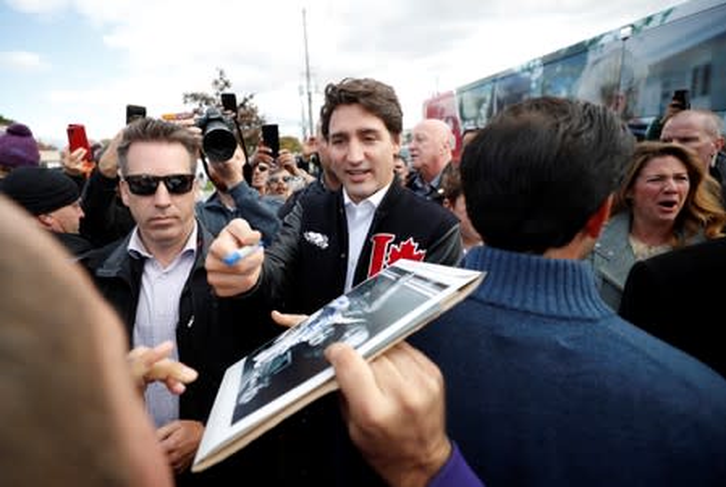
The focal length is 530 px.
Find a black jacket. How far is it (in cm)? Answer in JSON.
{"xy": [196, 338], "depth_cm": 99.8}
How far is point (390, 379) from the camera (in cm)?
49.1
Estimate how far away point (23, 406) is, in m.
0.342
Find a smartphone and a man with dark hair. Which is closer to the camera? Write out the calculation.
Smartphone: pixel (80, 143), depth ≈ 157.7 cm
Man with dark hair: pixel (337, 254), depth ≈ 110.1 cm
Comparison: 110.1 < 157.7
Closer: man with dark hair
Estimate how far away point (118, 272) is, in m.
1.029
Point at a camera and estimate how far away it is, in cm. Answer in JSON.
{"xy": [217, 135], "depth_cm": 122.2}
